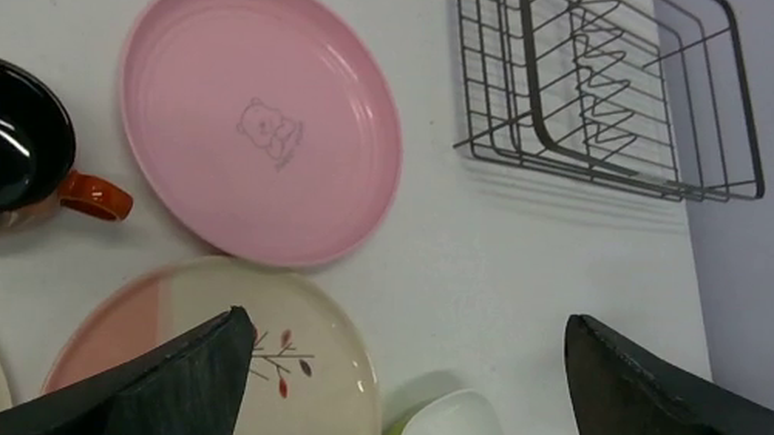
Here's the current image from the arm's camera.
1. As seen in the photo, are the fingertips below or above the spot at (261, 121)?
below
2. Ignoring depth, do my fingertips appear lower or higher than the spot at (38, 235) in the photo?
lower
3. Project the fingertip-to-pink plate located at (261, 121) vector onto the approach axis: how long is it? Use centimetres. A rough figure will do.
25
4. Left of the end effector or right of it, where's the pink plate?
left
